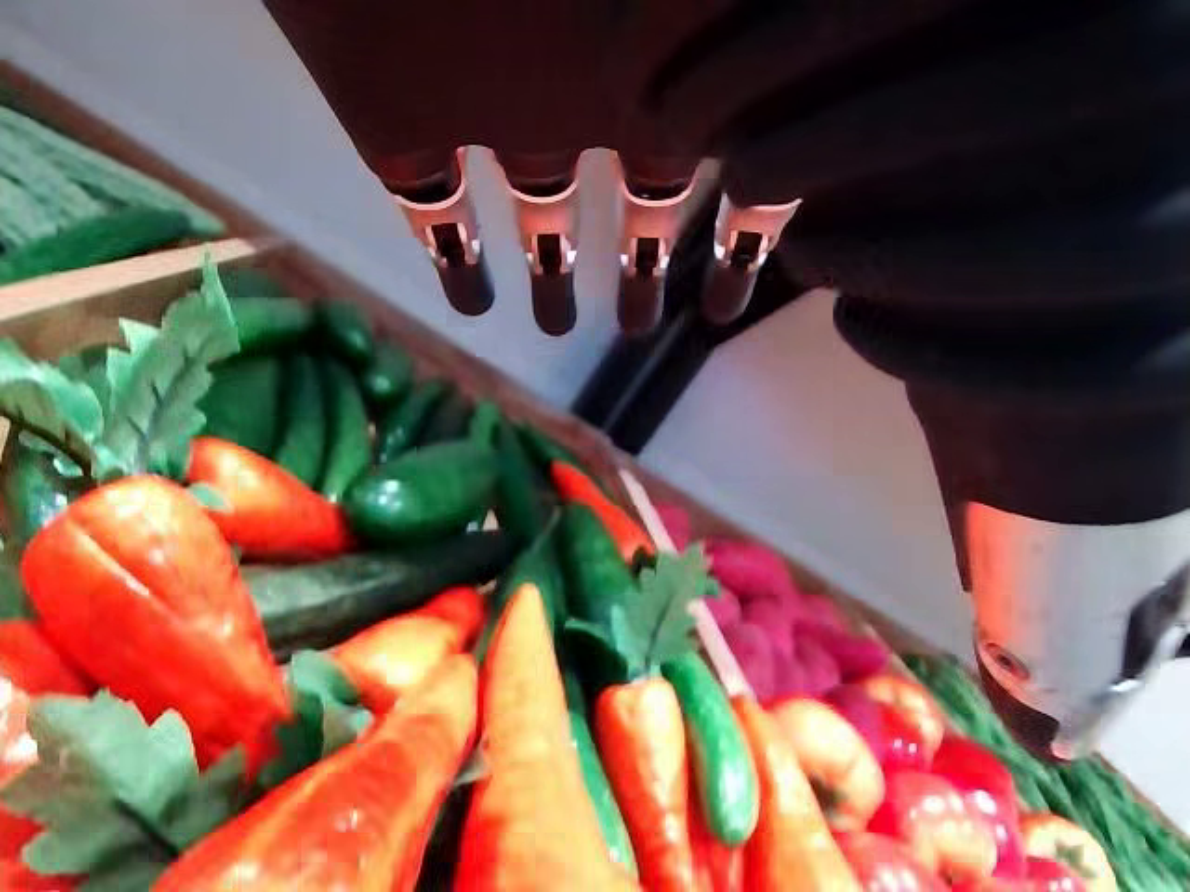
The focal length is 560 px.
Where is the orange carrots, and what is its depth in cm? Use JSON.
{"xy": [151, 595], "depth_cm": 13.0}
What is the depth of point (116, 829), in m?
0.105
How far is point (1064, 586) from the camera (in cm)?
11.1
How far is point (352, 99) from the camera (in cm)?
7.7
